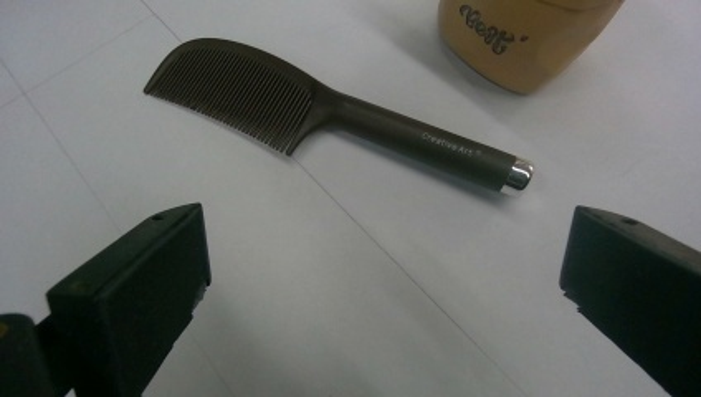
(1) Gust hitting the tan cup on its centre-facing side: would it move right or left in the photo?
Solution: right
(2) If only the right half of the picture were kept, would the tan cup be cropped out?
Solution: no
